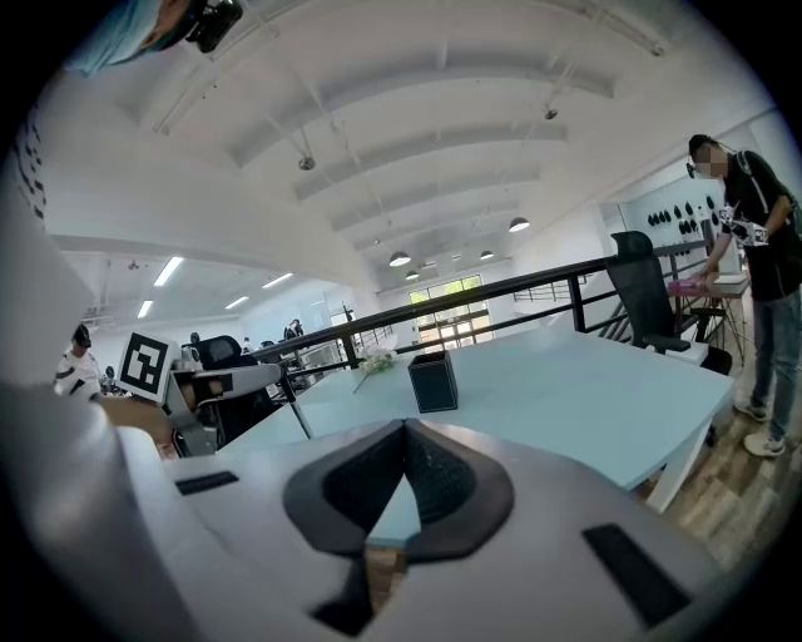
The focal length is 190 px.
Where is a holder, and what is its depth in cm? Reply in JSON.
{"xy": [434, 380], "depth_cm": 40.7}
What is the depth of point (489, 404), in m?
0.395
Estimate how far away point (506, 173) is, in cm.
379.3
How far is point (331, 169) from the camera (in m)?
2.860
